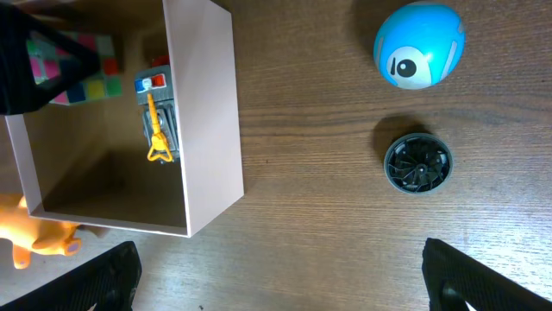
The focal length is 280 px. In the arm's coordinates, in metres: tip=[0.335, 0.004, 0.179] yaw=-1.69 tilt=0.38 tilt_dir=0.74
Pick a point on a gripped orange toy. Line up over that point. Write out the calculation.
Gripped orange toy: at (40, 237)
Where the gripper would land: (330, 156)
Error right in the picture: about -0.344 m
Error up in the picture: about -0.113 m
Picture right, in the arm's axes = (cos(yaw), sin(yaw)) = (cos(-1.69), sin(-1.69)) = (-0.119, -0.993)
Picture up, in the arm's axes = (-sin(yaw), cos(yaw)) = (0.993, -0.119)
Move = error right * picture right + error up * picture up = -0.344 * (-0.119, -0.993) + (-0.113) * (0.993, -0.119) = (-0.071, 0.355) m
Target = tip + move = (0.335, 0.004) + (-0.071, 0.355) = (0.264, 0.359) m
Distance to move = sqrt((-0.071)^2 + 0.355^2) = 0.362 m
Already lined up (within 0.02 m)? 0.362 >= 0.02, so no
